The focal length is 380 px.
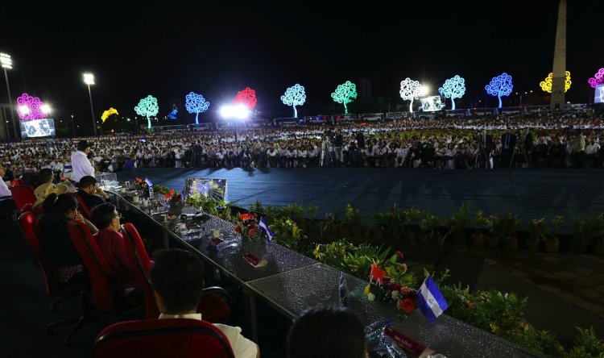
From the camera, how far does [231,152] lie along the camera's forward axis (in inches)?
731

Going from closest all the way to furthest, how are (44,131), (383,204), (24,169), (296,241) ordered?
(296,241) < (383,204) < (24,169) < (44,131)

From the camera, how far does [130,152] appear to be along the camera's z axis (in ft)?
69.3

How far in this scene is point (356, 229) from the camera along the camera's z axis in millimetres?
6727

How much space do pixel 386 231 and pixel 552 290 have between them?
2555 mm

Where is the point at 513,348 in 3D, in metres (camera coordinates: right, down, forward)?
(1.15, 0.92, 2.04)

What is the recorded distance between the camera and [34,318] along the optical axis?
13.6ft

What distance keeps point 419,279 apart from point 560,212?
3991 millimetres

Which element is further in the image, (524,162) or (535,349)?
(524,162)

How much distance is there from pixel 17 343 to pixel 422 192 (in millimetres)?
8369

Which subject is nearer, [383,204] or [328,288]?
[328,288]

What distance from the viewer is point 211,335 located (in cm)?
141

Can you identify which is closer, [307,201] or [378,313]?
[378,313]

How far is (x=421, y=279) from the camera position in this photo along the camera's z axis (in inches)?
203

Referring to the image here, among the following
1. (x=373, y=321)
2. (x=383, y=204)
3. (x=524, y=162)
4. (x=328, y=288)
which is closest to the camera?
(x=373, y=321)

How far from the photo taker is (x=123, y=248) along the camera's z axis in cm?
361

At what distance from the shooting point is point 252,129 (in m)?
51.6

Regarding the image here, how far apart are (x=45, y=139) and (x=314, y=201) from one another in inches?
2323

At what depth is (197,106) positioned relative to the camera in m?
66.6

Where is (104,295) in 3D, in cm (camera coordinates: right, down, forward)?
(-177, 104, 336)

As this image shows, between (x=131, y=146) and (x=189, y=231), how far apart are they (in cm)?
2438

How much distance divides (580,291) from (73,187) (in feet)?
31.6

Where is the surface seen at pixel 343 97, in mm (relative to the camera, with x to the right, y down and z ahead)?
(7278, -14204, 65812)
